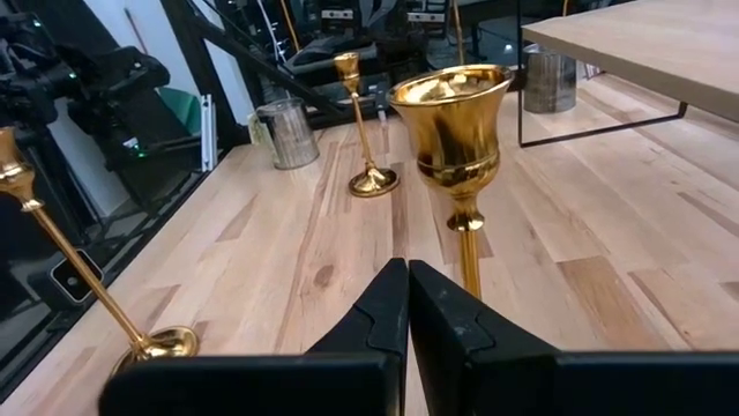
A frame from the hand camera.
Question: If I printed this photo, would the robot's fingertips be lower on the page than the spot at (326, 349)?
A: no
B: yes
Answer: A: no

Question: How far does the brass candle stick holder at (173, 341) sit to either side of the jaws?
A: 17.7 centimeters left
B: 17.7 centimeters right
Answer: A: 17.7 centimeters left

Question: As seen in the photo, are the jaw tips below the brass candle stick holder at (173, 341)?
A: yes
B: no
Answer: B: no

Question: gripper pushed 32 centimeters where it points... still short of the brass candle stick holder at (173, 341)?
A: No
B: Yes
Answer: A: No

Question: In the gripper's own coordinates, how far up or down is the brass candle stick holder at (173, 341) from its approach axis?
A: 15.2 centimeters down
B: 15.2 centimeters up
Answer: A: 15.2 centimeters down

